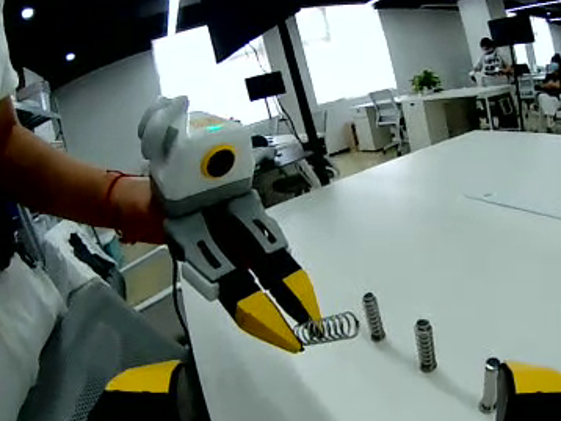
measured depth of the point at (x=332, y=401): 271mm
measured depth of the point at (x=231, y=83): 4516mm
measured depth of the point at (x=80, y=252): 1121mm
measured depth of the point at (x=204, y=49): 4307mm
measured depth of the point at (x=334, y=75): 4976mm
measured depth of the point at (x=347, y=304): 411mm
